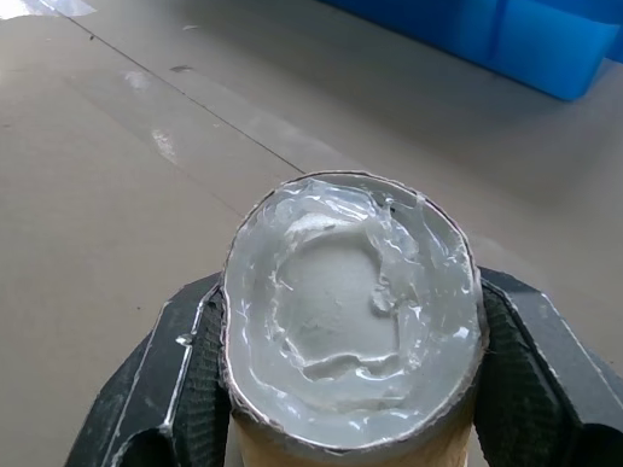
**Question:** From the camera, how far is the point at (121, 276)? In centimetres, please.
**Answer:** 18.9 centimetres.

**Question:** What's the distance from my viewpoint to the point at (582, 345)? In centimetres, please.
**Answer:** 6.7 centimetres.

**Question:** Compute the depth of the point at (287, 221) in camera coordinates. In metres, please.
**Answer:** 0.096 metres.

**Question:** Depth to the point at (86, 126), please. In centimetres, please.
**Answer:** 25.6 centimetres.

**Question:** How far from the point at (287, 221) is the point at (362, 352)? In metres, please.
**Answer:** 0.030 metres.

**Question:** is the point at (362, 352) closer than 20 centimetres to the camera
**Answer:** Yes.

